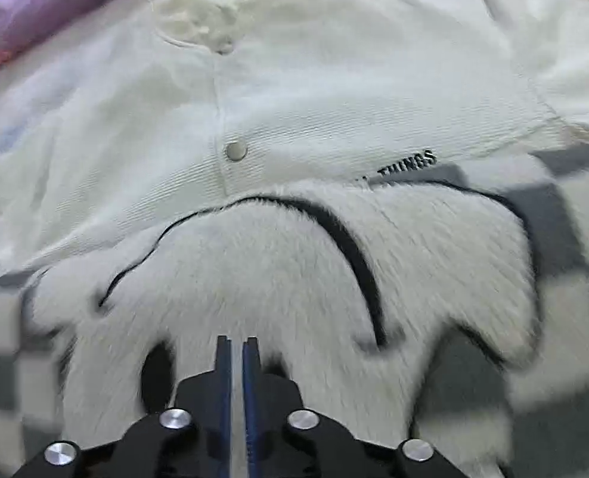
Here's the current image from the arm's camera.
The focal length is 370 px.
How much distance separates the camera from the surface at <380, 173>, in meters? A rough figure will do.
Roughly 0.24 m.
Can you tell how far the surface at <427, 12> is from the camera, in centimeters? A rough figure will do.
Looks like 29 cm.
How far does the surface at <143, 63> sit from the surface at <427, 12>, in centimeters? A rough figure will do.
Around 30 cm.
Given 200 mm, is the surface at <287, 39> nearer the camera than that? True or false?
false
